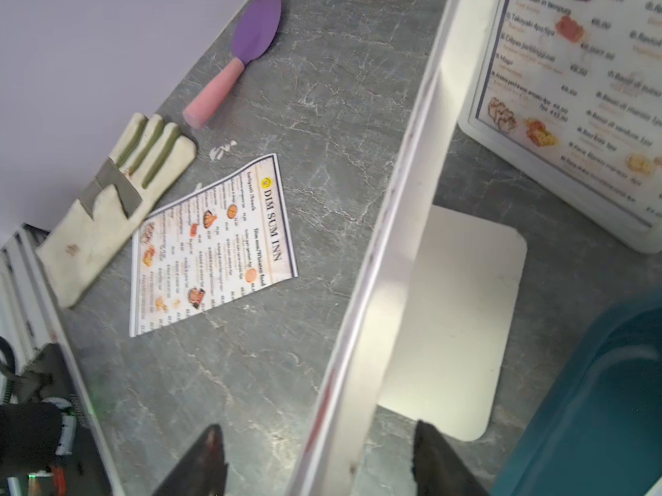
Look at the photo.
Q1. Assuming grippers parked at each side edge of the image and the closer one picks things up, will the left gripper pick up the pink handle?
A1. yes

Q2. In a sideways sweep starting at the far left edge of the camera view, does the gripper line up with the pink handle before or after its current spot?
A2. before

